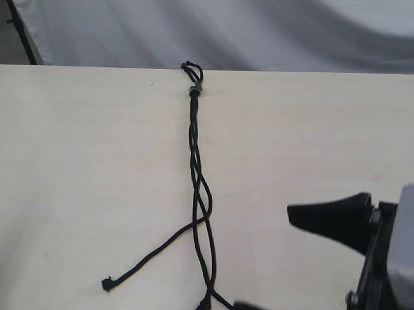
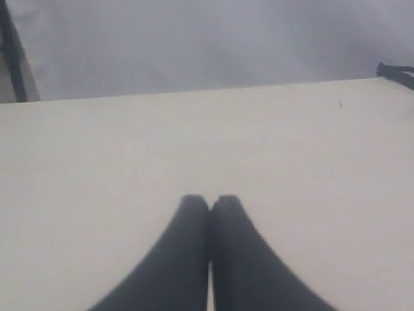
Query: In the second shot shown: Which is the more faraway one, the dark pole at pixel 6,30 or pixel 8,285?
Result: the dark pole at pixel 6,30
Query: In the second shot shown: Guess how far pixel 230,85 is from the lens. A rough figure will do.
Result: around 40 inches
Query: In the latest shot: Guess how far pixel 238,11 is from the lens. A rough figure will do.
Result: around 37 inches
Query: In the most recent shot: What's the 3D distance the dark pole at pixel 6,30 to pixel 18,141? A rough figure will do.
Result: around 16 inches
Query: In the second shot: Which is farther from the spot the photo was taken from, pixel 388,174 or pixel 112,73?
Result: pixel 112,73
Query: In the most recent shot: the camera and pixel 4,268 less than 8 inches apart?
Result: no
